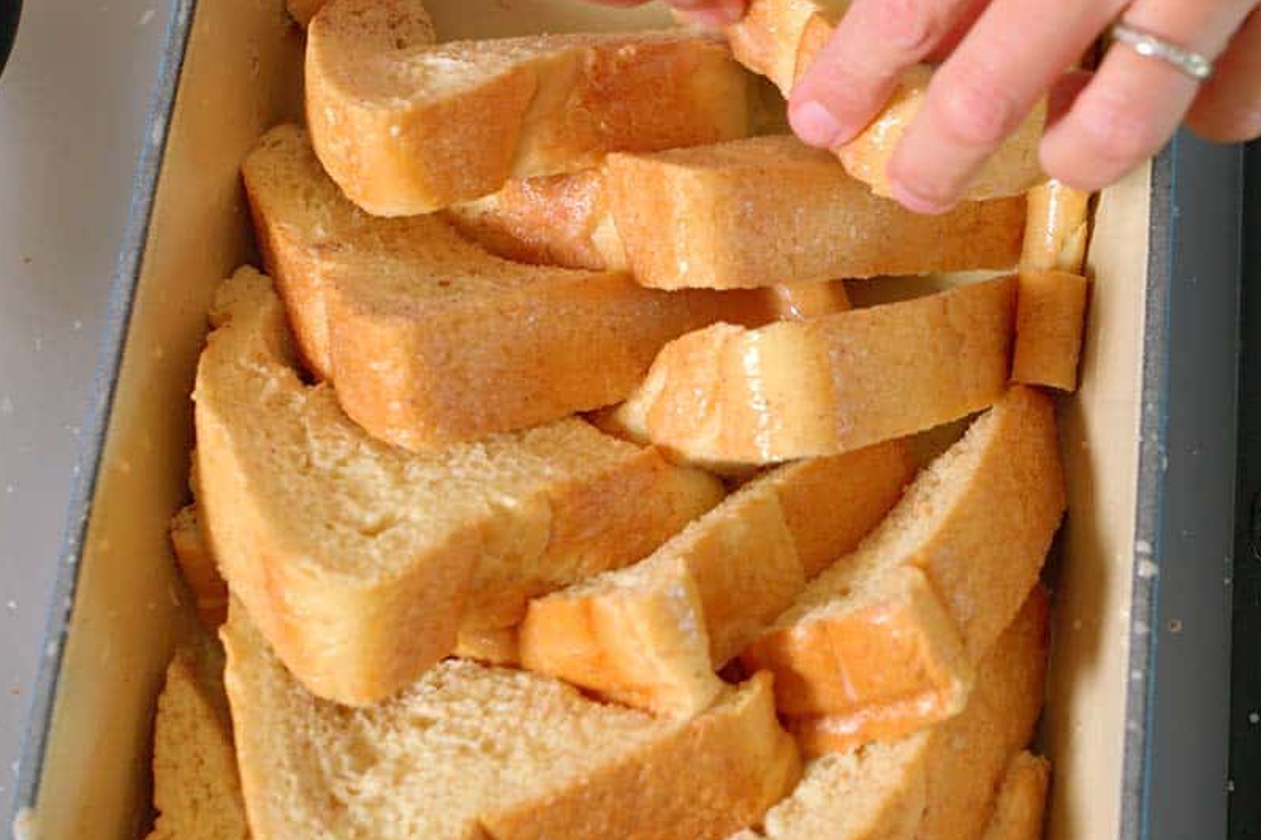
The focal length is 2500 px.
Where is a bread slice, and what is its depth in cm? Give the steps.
Position in the image: (450, 312)
Edge pixels: (260, 252), (761, 320)
Span in pixels = √((761 − 260)² + (320 − 252)²) = 506 px
Real span ≈ 10.2 cm
Distance from the camera = focal length × real span / span in pixels = 2500 × 10.2 / 506 = 50.4 cm
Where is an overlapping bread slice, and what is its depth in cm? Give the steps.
Position in the image: (733, 222)
Edge pixels: (453, 211), (1022, 227)
Span in pixels = √((1022 − 453)² + (227 − 211)²) = 569 px
Real span ≈ 11.5 cm
Distance from the camera = focal length × real span / span in pixels = 2500 × 11.5 / 569 = 50.5 cm
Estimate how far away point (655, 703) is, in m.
0.478
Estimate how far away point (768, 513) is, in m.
0.497
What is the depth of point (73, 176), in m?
0.571
